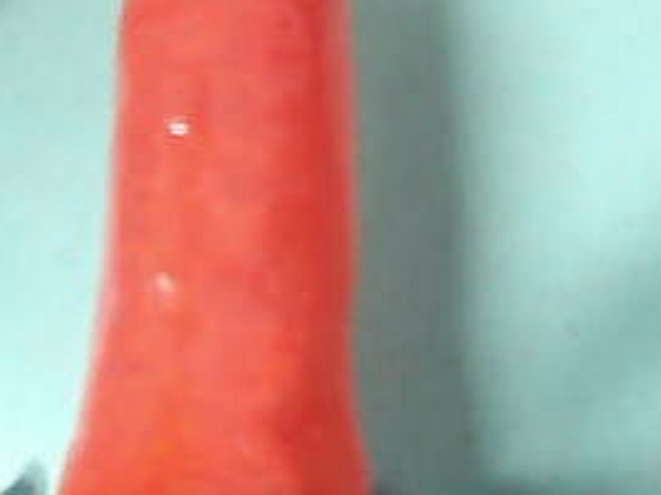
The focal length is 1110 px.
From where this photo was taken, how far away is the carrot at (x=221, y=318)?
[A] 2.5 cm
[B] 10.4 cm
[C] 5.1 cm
[B]
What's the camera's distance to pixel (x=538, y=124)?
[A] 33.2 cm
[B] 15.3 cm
[B]
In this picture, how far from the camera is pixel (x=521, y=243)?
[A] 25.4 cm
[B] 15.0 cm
[B]
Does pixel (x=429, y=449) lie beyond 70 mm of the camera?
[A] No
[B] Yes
[B]
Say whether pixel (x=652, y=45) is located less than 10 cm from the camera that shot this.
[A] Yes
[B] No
[B]
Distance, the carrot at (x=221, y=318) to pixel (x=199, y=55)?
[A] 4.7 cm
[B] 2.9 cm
[B]
